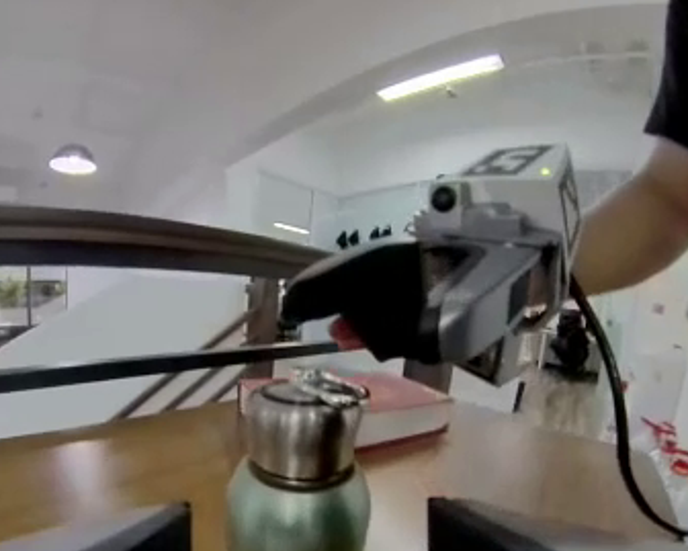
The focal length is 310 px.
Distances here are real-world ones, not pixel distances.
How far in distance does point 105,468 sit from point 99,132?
462.5 centimetres

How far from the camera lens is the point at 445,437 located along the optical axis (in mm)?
385

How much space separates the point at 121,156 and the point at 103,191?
0.75 meters

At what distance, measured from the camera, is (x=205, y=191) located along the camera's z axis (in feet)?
10.49

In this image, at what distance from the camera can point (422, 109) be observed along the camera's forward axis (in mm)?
3245

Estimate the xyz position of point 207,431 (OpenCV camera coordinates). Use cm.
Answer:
(-17.3, 19.2, 33.0)

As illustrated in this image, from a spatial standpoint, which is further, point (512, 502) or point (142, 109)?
point (142, 109)

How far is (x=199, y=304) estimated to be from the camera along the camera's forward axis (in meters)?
1.96

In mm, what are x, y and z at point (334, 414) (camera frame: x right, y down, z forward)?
(-3, 53, 110)

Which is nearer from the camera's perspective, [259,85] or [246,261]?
[246,261]

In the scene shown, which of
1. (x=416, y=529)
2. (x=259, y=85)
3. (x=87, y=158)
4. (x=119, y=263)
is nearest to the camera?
(x=416, y=529)

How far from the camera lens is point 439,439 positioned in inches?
14.91

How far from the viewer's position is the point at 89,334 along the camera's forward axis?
1.41 m

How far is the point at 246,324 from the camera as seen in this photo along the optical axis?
2.28 metres

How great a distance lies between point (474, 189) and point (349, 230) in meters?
4.11

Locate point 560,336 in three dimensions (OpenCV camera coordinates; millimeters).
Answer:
(3581, 832, 4558)

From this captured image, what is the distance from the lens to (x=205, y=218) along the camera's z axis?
10.689ft

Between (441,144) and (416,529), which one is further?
(441,144)

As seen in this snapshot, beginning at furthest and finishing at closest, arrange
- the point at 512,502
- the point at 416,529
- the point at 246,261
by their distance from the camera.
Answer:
the point at 246,261
the point at 512,502
the point at 416,529

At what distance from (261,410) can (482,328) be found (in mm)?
95

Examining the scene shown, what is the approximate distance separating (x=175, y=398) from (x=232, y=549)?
195.0 centimetres

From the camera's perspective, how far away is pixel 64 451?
21.5cm

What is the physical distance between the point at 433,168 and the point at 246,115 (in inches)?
80.49
